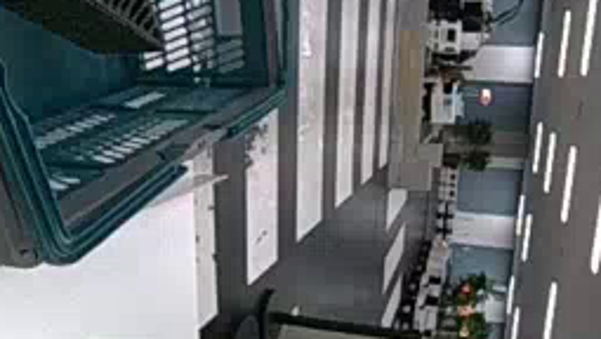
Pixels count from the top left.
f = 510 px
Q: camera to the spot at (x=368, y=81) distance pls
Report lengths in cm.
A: 498.7cm from the camera.
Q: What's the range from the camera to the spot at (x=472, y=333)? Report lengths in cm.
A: About 1014.7cm from the camera.
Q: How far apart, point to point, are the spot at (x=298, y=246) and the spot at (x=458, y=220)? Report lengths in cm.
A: It comes to 1110.1cm.
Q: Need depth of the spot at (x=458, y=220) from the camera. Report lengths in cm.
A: Maybe 1357.4cm.
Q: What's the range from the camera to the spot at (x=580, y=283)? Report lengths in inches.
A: Somewhere near 253.8in.
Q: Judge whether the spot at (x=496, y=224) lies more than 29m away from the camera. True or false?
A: false
